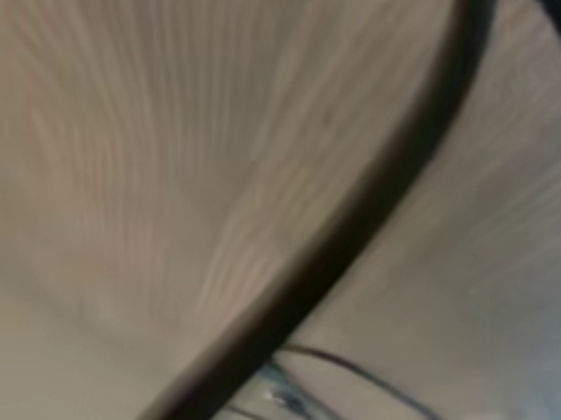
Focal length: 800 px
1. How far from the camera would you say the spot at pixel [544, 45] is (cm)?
Estimated at 20.6 centimeters.
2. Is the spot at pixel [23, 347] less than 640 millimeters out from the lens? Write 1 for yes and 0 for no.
0
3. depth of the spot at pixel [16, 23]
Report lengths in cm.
The spot at pixel [16, 23] sits about 34.0 centimeters away.
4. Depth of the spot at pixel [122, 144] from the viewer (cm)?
Approximately 39.0 centimeters.
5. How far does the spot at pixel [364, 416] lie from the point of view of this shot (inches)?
It's roughly 21.5 inches from the lens.
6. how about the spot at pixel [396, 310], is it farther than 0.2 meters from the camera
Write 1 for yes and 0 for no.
1
